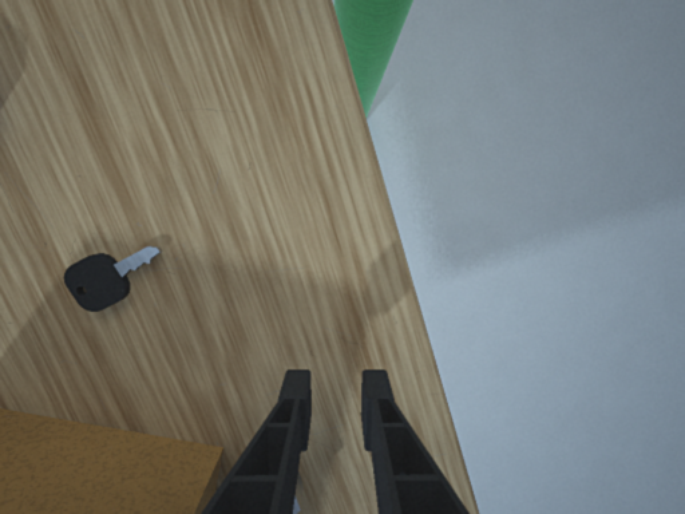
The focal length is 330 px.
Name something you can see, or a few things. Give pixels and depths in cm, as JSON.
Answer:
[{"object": "key", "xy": [105, 277], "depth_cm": 13.2}]

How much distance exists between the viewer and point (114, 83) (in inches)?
4.87

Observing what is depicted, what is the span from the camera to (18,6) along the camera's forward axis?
11.9 cm

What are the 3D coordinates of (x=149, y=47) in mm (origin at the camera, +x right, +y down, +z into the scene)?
(-72, -78, 122)

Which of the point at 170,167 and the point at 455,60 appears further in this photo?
the point at 455,60

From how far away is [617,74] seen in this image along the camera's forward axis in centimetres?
87.7

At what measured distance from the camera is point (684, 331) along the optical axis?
1.009 m

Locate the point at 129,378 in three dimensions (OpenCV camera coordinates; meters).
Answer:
(-0.094, 0.054, 0.144)

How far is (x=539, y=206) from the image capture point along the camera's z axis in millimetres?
931

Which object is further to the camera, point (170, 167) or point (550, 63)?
point (550, 63)

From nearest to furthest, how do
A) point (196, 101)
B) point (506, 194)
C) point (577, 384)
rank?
point (196, 101)
point (506, 194)
point (577, 384)

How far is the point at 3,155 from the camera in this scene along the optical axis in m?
0.127

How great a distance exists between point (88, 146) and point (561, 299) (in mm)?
1153

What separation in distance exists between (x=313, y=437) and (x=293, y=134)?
13.4 centimetres

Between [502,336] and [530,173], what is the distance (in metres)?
0.486

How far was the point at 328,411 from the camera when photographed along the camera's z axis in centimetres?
14.9

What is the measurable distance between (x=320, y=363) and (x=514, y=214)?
37.38 inches

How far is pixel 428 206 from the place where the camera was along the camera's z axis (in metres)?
0.922
